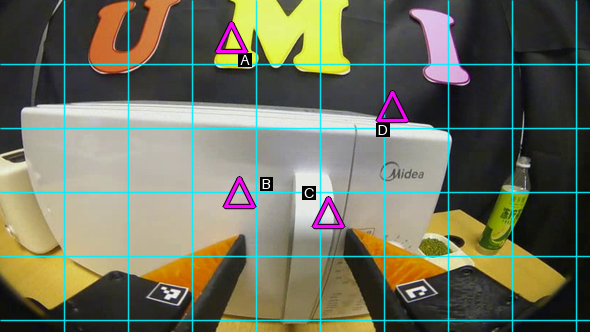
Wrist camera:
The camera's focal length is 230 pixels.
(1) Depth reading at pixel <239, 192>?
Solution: It's about 0.125 metres away.
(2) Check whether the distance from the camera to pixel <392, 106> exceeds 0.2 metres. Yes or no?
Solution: yes
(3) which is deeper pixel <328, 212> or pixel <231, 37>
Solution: I think pixel <231, 37>.
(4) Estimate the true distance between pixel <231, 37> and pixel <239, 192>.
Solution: I get 0.517 metres.
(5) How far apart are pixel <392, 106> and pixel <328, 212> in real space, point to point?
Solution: Best guess: 0.499 metres.
